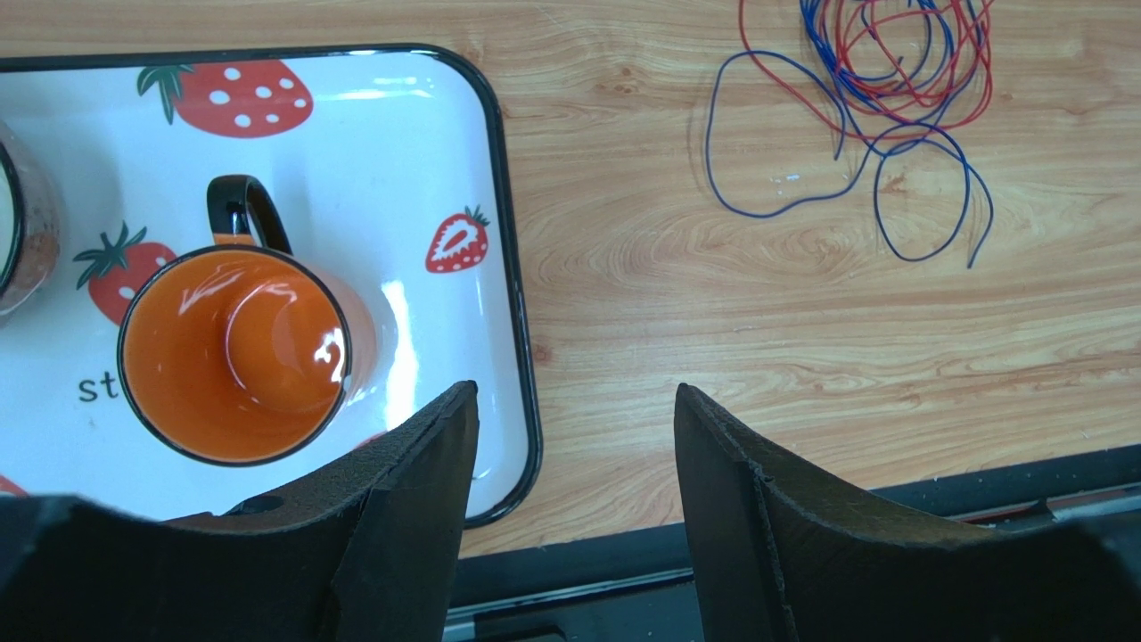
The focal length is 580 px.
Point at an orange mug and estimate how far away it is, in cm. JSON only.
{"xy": [228, 355], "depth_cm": 29.9}
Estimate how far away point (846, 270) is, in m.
0.38
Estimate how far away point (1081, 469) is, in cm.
43.1
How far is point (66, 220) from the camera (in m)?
0.29
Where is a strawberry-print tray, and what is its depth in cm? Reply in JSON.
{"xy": [516, 334], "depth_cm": 32.7}
